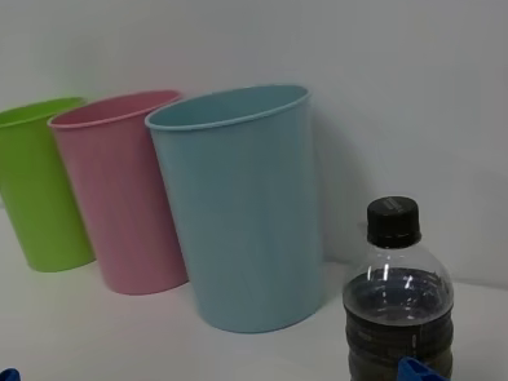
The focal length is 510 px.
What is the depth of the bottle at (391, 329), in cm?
30.7
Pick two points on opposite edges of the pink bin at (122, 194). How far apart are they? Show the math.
Physical size ≈ 25.5 cm
Opposite edges: (114, 97), (121, 293)
Size in the image = sqrt((121 - 114)^2 + (293 - 97)^2) = 196 px
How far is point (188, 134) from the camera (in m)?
0.429
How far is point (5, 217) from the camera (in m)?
1.010
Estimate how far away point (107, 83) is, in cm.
70.6
